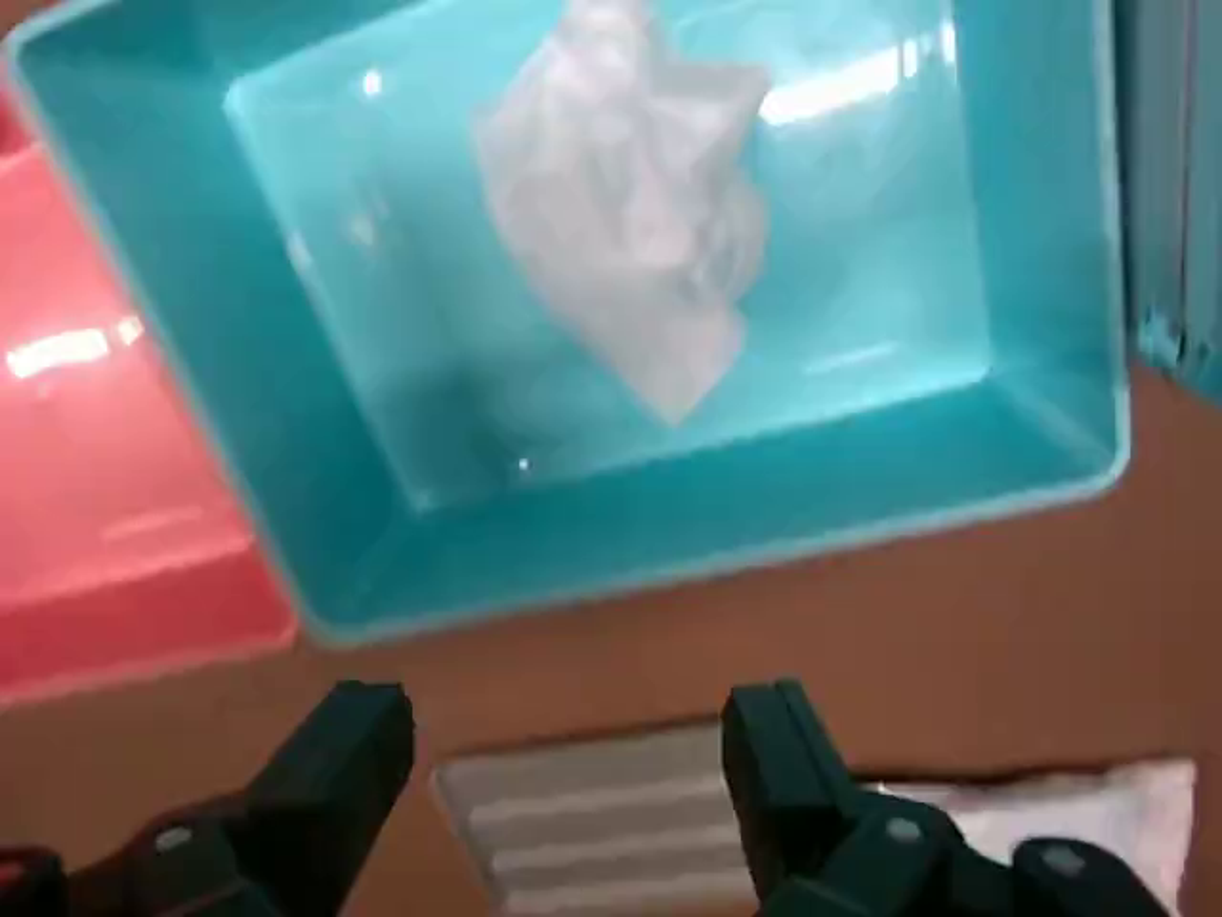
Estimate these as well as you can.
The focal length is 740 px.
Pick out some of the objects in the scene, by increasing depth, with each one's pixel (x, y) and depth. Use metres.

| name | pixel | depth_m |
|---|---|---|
| white plastic packet | [611, 178] | 0.301 |
| blue plastic container | [289, 193] | 0.333 |
| white plastic packet | [1142, 812] | 0.400 |
| red plastic bin | [126, 551] | 0.421 |

